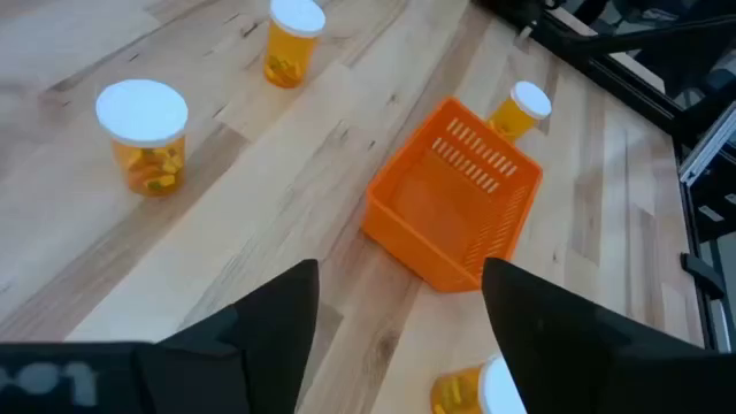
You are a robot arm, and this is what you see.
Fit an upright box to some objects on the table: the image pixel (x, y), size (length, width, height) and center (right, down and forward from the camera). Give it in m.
orange pill bottle: [145, 120], [0.042, 0.041, 0.067], [-0.138, -0.038, 0.235] m

